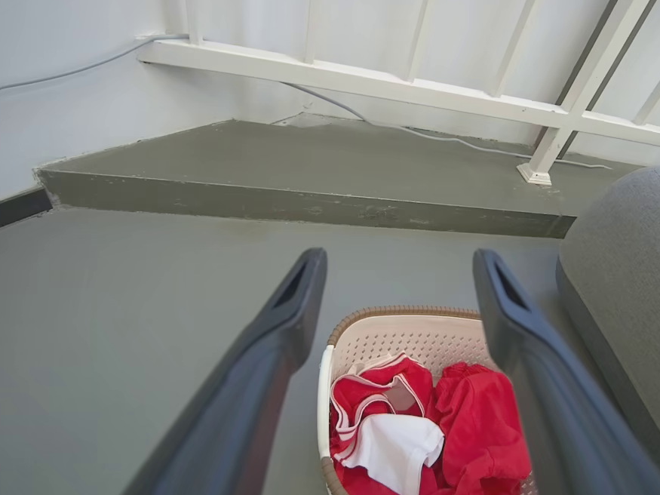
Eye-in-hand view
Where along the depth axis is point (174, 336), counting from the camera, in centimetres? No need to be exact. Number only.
55
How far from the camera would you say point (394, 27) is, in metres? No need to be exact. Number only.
0.83
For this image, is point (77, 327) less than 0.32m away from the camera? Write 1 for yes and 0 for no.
0
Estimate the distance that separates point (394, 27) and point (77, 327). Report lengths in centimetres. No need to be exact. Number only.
84
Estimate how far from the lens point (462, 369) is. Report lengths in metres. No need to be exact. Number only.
0.50
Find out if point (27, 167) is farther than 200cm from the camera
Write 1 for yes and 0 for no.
0
